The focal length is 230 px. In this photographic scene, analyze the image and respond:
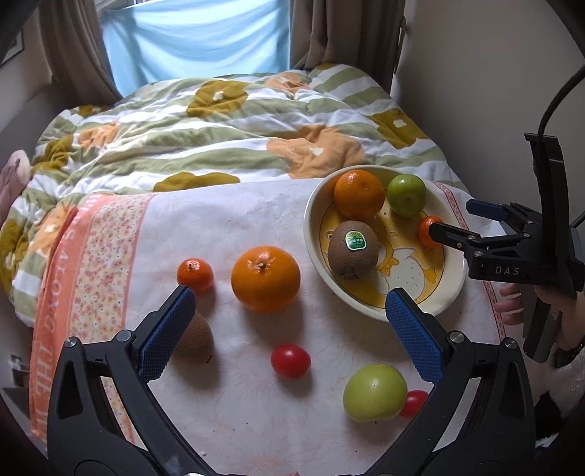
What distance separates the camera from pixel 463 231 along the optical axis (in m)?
0.147

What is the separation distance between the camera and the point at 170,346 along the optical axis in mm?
75

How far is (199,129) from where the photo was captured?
643mm

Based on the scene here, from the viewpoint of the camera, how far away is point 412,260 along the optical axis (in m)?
0.230

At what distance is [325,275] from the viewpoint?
189 mm

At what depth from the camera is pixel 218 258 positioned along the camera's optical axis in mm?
232

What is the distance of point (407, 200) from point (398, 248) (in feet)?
0.184

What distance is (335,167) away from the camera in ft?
1.904

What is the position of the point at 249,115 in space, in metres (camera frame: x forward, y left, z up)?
(0.670, 0.138, 0.355)

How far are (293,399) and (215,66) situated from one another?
148.6cm

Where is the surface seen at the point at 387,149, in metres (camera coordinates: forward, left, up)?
(0.630, -0.299, 0.232)

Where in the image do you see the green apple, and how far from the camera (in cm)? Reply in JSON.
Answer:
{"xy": [375, 397], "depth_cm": 12.0}

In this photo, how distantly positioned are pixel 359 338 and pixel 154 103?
1.134m

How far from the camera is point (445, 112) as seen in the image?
0.739 metres

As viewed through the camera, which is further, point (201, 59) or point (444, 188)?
point (201, 59)

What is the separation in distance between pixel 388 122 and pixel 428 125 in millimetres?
365

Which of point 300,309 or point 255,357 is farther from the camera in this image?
point 300,309

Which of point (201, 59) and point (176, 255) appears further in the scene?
point (201, 59)
